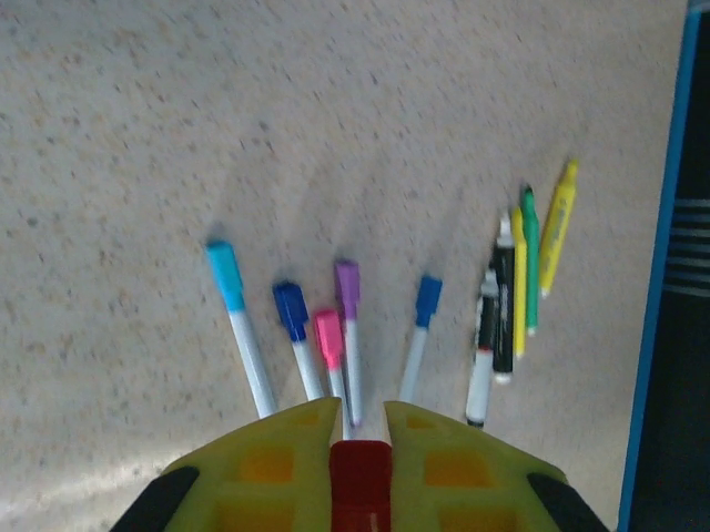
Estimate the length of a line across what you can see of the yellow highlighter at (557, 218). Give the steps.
Real size ≈ 11.9 cm
Endpoints: (540, 289), (573, 160)
Size in pixels = √((573 - 540)² + (289 - 160)²) = 133 px
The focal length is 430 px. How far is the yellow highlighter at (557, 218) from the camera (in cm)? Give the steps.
Depth = focal length · real size / size in pixels = 430 · 11.9 / 133 = 38.5 cm
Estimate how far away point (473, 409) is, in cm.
33.8
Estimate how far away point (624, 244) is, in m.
0.47
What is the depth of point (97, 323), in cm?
18.9
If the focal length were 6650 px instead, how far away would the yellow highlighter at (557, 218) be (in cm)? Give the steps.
Depth = focal length · real size / size in pixels = 6650 · 11.9 / 133 = 595.0 cm
